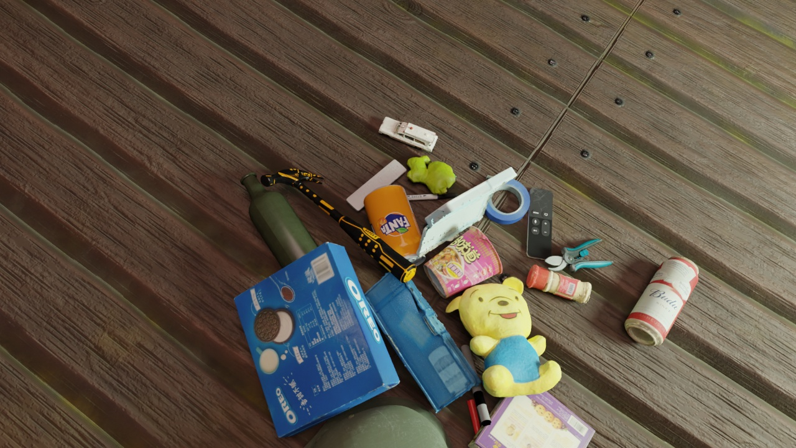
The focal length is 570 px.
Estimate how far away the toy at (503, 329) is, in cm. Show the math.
Edges: (478, 284), (528, 395)
Real size parallel to the image plane ≈ 19.6 cm
Size in the image = sqrt((528 - 478)^2 + (395 - 284)^2) = 122 px
Depth = focal length * real size / size in the image = 570 * 19.6 / 122 = 91.6 cm
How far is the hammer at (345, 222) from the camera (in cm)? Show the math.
Edges: (265, 174), (413, 277)
Real size parallel to the image plane ≈ 30.7 cm
Size in the image = sqrt((413 - 265)^2 + (277 - 174)^2) = 180 px
Depth = focal length * real size / size in the image = 570 * 30.7 / 180 = 97.2 cm
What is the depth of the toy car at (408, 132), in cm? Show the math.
Edges: (381, 123), (435, 143)
Real size parallel to the image plane ≈ 11.3 cm
Size in the image = sqrt((435 - 381)^2 + (143 - 123)^2) = 58 px
Depth = focal length * real size / size in the image = 570 * 11.3 / 58 = 111.1 cm
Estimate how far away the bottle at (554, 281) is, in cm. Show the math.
Edges: (527, 275), (590, 293)
Real size parallel to the image plane ≈ 11.7 cm
Size in the image = sqrt((590 - 527)^2 + (293 - 275)^2) = 66 px
Depth = focal length * real size / size in the image = 570 * 11.7 / 66 = 101.0 cm
